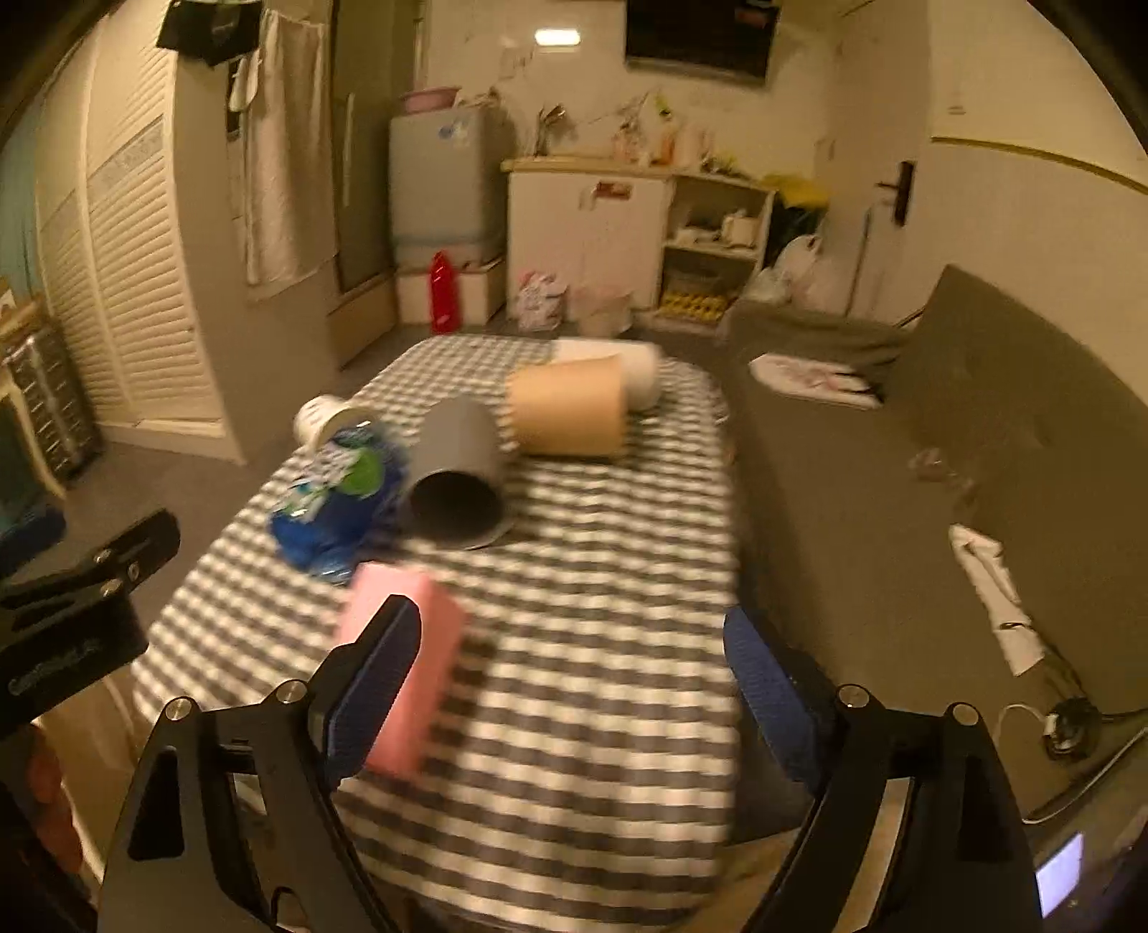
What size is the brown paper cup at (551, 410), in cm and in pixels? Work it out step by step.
Physical size ≈ 8.9 cm
Opposite edges: (510, 413), (626, 406)
Size in pixels = sqrt((626 - 510)^2 + (413 - 406)^2) = 116 px
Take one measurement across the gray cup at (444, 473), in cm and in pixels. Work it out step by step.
Physical size ≈ 6.0 cm
Opposite edges: (408, 476), (503, 469)
Size in pixels = sqrt((503 - 408)^2 + (476 - 469)^2) = 95 px
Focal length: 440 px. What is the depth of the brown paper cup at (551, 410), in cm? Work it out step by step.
Depth = focal length * physical size / size in pixels = 440 * 8.9 / 116 = 33.8 cm
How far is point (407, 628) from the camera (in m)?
0.101
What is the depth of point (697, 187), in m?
1.735
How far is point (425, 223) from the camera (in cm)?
170.5
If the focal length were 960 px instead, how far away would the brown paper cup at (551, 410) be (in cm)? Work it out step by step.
Depth = focal length * physical size / size in pixels = 960 * 8.9 / 116 = 73.7 cm
